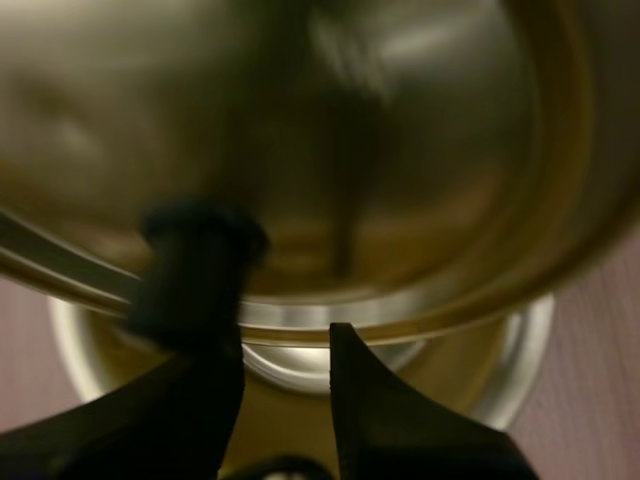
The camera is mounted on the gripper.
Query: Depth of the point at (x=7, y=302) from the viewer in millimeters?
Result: Around 214 mm
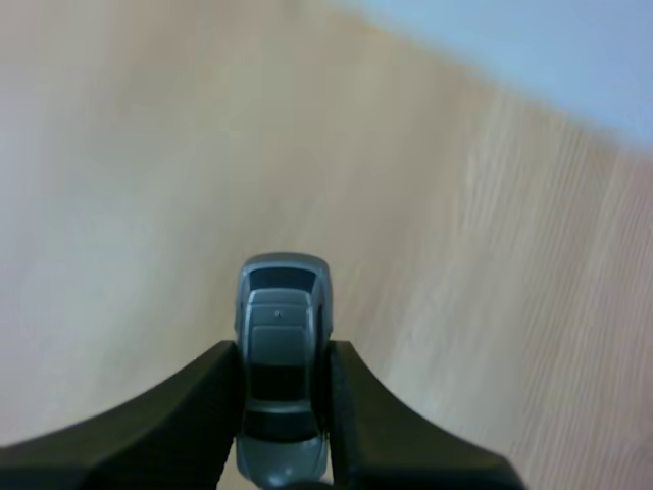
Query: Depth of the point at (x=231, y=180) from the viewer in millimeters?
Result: Around 212 mm
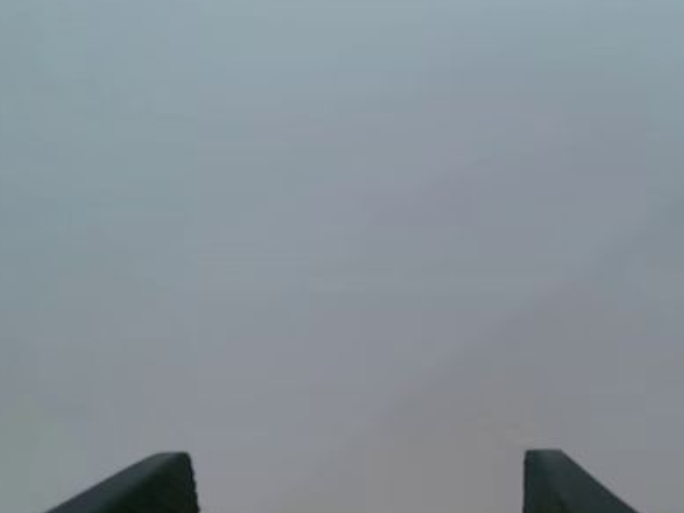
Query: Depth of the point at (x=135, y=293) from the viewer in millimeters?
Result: Around 470 mm
